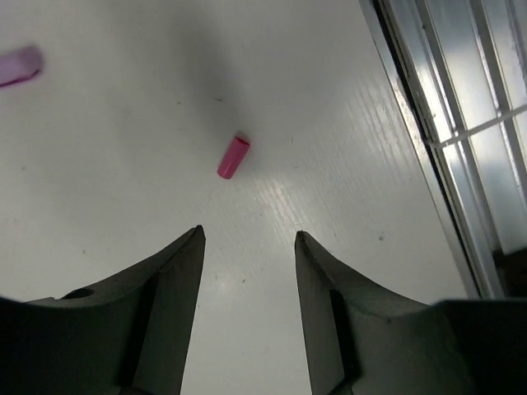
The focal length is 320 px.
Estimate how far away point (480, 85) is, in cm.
21.1
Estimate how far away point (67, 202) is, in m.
0.267
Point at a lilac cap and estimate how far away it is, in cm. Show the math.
Position in the image: (20, 65)
Edges: (14, 50), (24, 81)
Apparent size = √((24 - 14)² + (81 - 50)²) = 33 px
Physical size ≈ 2.2 cm
Distance from the camera = focal length × physical size / apparent size = 320 × 2.2 / 33 = 21.3 cm
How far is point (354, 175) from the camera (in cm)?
24.0
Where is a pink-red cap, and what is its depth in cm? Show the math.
Position in the image: (239, 147)
Edges: (222, 176), (243, 139)
Apparent size = √((243 - 222)² + (176 - 139)²) = 43 px
Physical size ≈ 3.2 cm
Distance from the camera = focal length × physical size / apparent size = 320 × 3.2 / 43 = 23.8 cm
